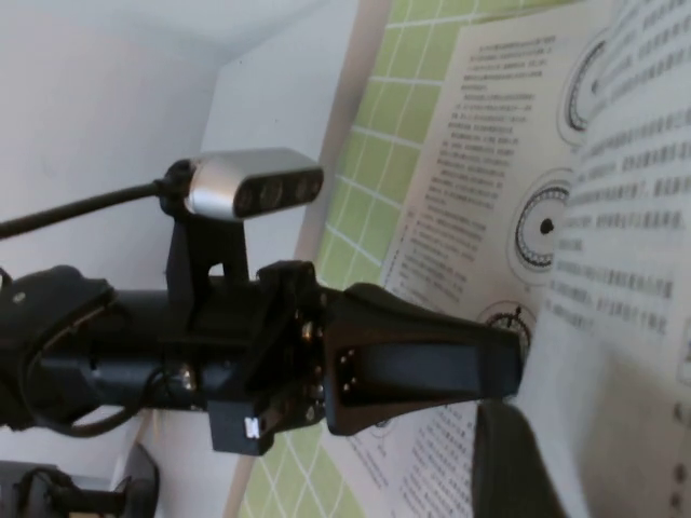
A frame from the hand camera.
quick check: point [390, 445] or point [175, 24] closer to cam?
Point [390, 445].
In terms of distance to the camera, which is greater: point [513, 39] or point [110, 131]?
Point [110, 131].
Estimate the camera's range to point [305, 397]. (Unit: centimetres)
Approximately 26.1 centimetres.
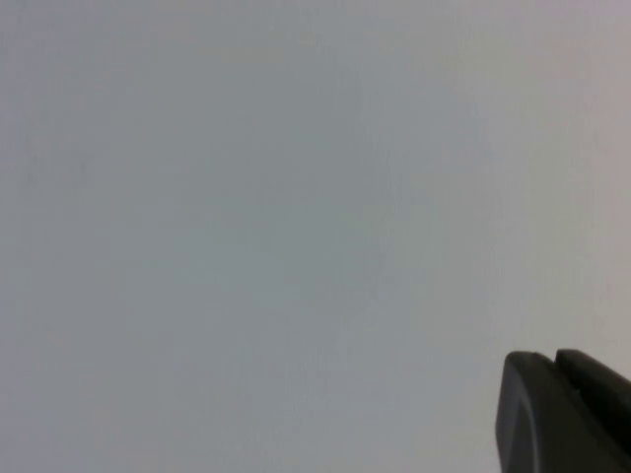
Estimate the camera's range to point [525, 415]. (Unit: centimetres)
Approximately 9.5 centimetres.
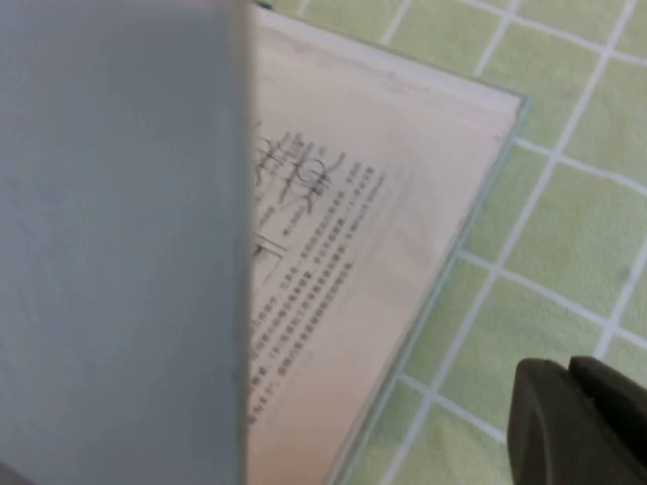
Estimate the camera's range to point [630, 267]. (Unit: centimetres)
Approximately 22.4 centimetres.
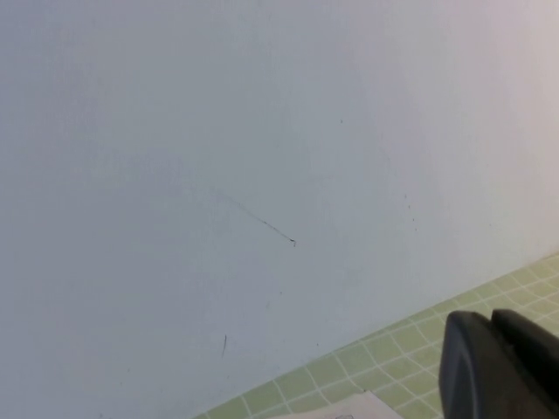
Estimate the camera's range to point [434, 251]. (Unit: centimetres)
Approximately 83.7 centimetres.
